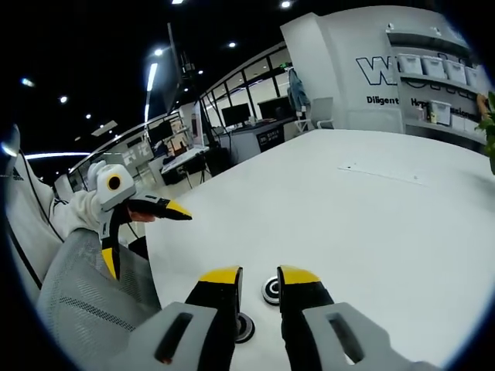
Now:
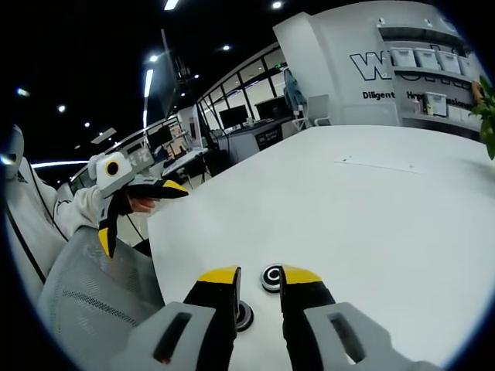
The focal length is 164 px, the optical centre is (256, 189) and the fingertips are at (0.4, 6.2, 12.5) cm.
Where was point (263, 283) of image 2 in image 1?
[264, 295]
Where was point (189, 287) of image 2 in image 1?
[191, 288]
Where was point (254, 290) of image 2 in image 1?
[256, 301]
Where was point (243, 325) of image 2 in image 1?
[245, 337]
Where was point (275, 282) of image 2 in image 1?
[277, 295]
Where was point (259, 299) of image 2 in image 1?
[260, 311]
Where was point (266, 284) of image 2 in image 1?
[268, 297]
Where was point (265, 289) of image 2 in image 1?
[267, 301]
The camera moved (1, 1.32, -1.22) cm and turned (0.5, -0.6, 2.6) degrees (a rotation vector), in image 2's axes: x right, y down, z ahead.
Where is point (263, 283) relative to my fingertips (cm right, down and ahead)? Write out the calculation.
Match in image 1: (264, 295)
Lens distortion: too large to triangulate
Estimated depth ≈ 18.6 cm
Right of the camera ≈ 0.9 cm
Down from the camera ≈ 12.1 cm
From the fingertips = (right, down, depth) - fingertips = (0.9, 12.1, 18.6) - (0.4, 6.2, 12.5) = (0.5, 5.9, 6.1) cm
Between the fingers? no
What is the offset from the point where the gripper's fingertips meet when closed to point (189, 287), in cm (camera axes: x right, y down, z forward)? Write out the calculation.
Match in image 1: (191, 288)
Lens distortion: too large to triangulate
Estimated depth ≈ 22.2 cm
Right of the camera ≈ -11.1 cm
Down from the camera ≈ 16.5 cm
From the fingertips = (right, down, depth) - fingertips = (-11.1, 16.5, 22.2) - (0.4, 6.2, 12.5) = (-11.5, 10.3, 9.7) cm
Between the fingers? no
